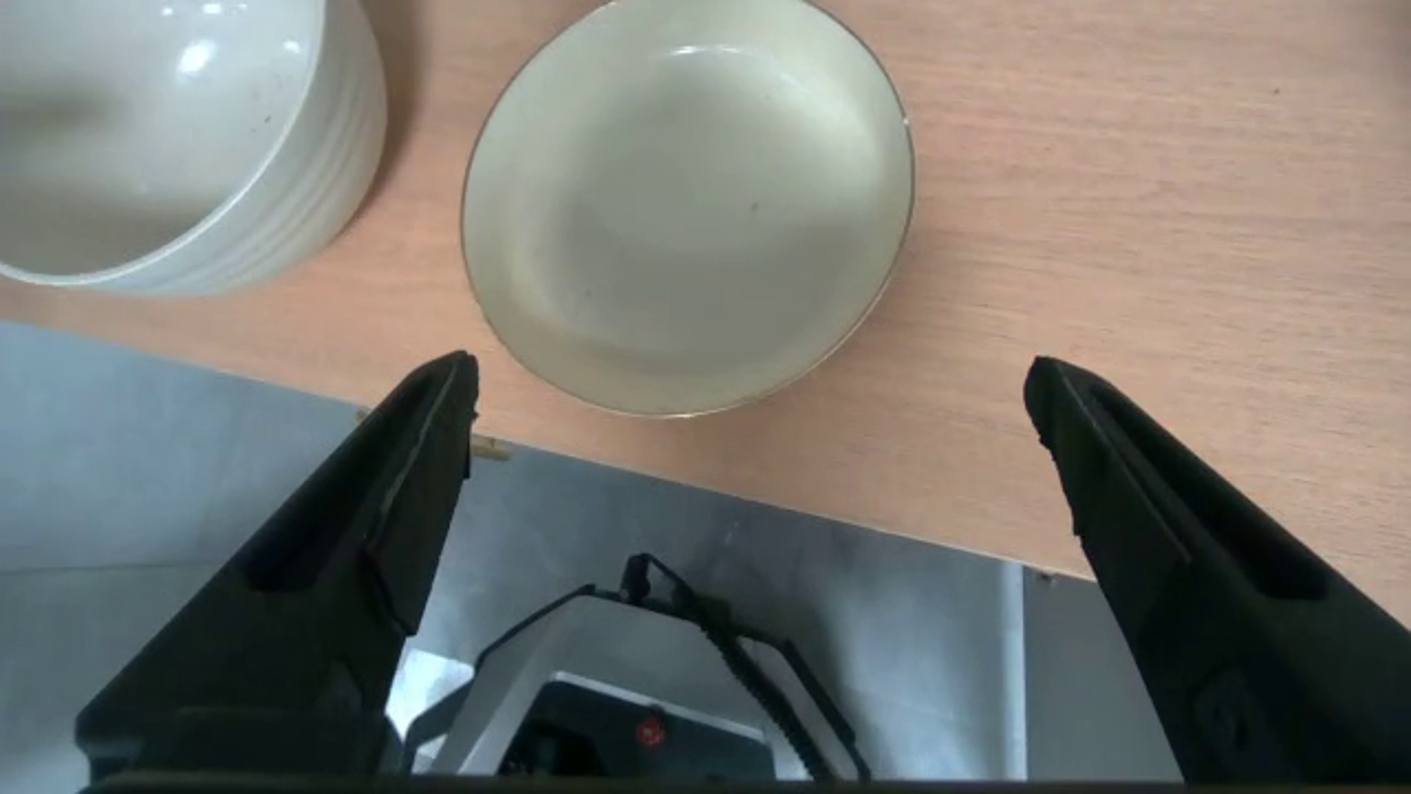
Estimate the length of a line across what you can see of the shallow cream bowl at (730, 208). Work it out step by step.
Physical span ~ 15.1 cm
Opposite edges: (464, 208), (913, 208)
Span in pixels = 913 - 464 = 449 px
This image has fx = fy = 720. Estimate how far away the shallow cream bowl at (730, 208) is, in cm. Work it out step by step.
Distance from the camera = focal length * physical span / span in pixels = 720 * 15.1 / 449 = 24.2 cm
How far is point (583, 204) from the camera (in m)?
0.27
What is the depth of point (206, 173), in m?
0.30
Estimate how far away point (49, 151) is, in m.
0.27
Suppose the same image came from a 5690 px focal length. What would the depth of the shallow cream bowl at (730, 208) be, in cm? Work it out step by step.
Distance from the camera = focal length * physical span / span in pixels = 5690 * 15.1 / 449 = 191.4 cm
